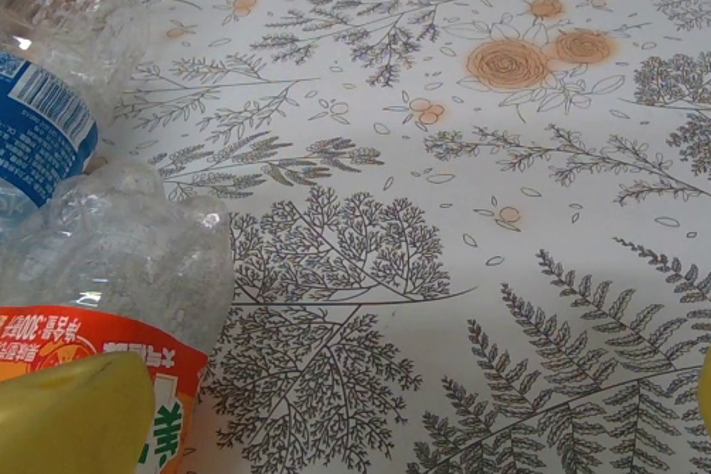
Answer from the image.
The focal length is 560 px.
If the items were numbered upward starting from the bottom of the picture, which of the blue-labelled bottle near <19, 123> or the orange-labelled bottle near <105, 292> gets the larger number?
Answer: the blue-labelled bottle
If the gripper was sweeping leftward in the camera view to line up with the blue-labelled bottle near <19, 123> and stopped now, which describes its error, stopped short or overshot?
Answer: stopped short
